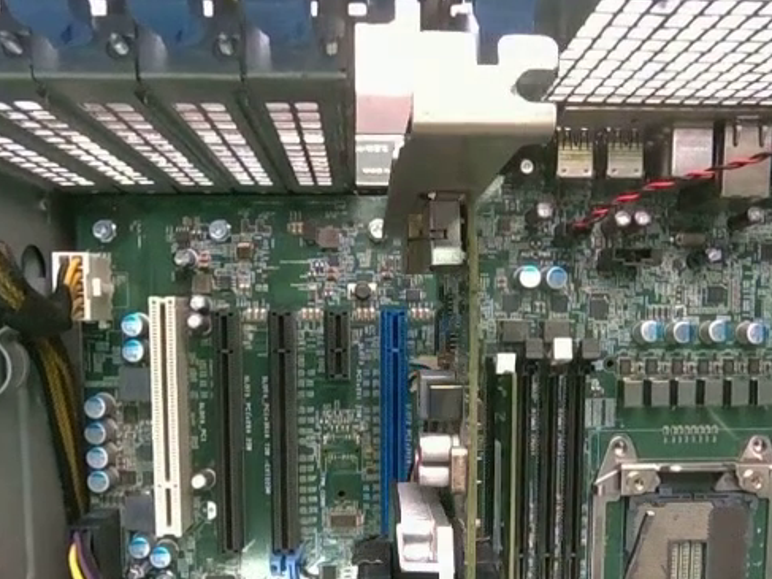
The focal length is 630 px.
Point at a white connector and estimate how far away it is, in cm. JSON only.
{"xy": [168, 413], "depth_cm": 22.1}
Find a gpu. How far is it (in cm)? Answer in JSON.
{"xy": [428, 508], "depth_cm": 14.3}
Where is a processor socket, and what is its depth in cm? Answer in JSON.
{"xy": [690, 538], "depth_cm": 24.3}
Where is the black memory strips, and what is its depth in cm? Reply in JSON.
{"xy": [539, 460], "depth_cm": 23.8}
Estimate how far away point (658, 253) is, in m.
0.23
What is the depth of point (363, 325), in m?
0.23
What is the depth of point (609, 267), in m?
0.23
